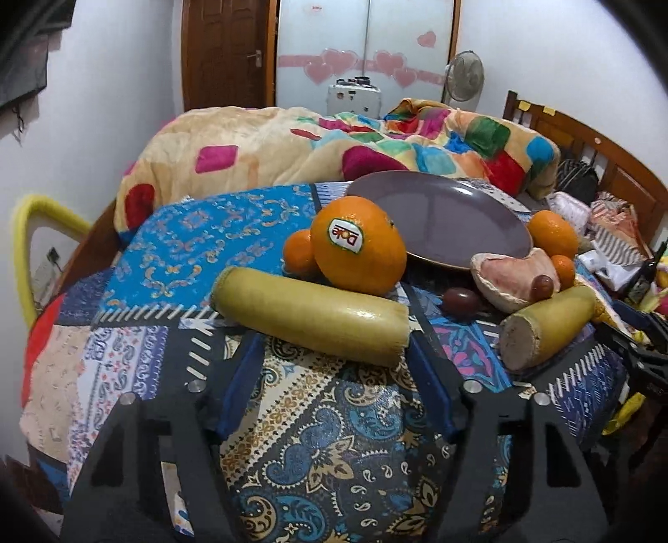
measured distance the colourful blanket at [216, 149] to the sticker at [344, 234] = 49 cm.
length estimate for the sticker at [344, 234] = 2 cm.
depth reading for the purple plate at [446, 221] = 24 cm.
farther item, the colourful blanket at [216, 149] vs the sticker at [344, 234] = The colourful blanket.
